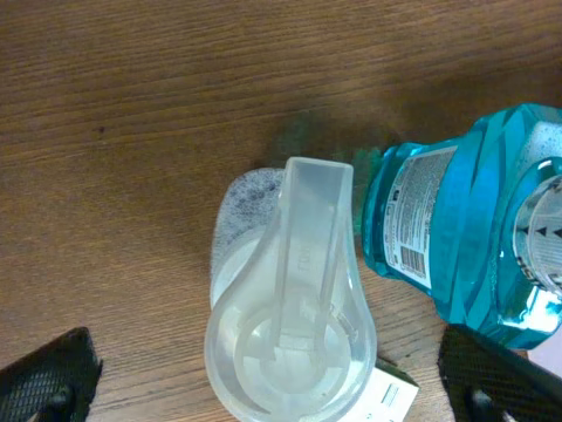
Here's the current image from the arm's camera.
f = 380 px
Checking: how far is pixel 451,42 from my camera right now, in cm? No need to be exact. 24
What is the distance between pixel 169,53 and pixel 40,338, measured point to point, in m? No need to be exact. 0.20
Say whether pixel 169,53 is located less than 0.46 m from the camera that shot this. yes
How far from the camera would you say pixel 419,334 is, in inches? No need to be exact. 10
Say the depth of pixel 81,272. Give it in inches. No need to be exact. 9
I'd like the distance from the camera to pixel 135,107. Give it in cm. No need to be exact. 23
